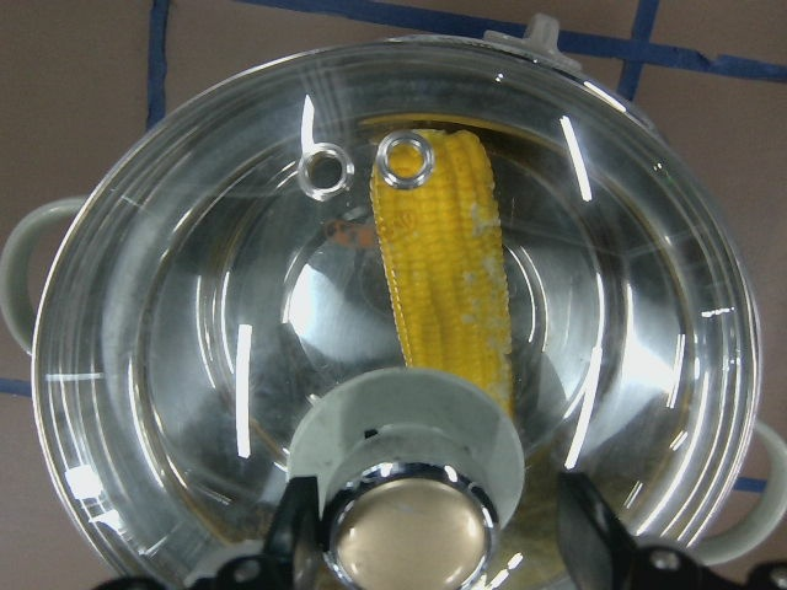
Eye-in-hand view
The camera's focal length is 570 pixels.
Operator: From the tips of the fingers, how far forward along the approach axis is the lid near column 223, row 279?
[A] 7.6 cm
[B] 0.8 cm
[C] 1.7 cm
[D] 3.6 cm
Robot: [A]
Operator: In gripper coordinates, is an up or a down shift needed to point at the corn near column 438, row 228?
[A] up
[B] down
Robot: [A]
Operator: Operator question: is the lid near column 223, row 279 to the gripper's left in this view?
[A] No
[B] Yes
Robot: [B]
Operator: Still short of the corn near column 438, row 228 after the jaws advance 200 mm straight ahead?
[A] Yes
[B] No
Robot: [B]
